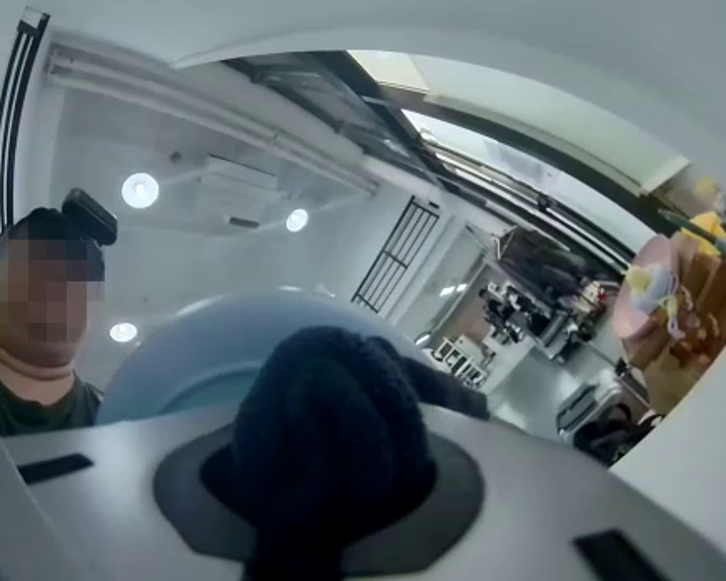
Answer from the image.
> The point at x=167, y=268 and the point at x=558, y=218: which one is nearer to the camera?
The point at x=558, y=218.
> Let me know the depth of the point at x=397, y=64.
Looks like 3.5 ft.
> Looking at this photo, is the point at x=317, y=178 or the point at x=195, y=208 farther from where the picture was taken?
The point at x=317, y=178 is more distant.
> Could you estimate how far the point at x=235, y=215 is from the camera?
About 13.2 ft from the camera.
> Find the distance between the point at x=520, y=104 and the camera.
Looks like 2.9 ft.
